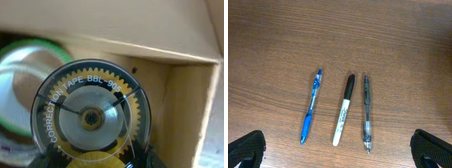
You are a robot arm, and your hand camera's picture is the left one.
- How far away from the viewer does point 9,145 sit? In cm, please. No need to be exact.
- 20 cm.
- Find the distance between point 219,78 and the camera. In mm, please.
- 258 mm.
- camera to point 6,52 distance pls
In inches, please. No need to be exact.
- 8 in.
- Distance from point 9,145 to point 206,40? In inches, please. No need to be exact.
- 8 in.
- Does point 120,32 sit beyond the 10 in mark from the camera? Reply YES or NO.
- NO.
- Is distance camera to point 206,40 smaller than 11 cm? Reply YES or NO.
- NO.
